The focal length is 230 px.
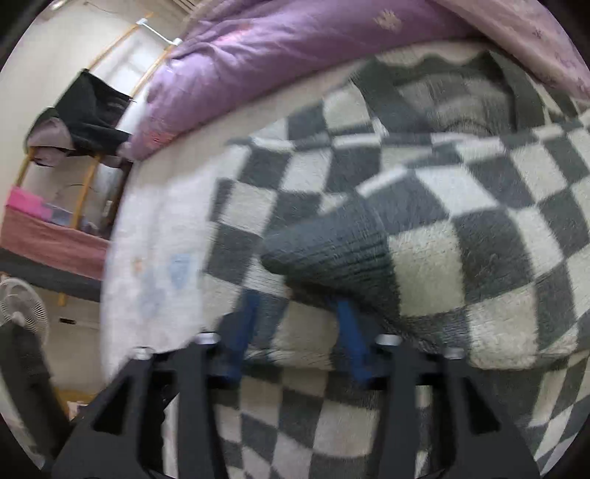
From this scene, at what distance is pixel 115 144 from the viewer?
955mm

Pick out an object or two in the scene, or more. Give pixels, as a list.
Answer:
- grey cuff (332, 251)
- fan (22, 306)
- sweater (461, 221)
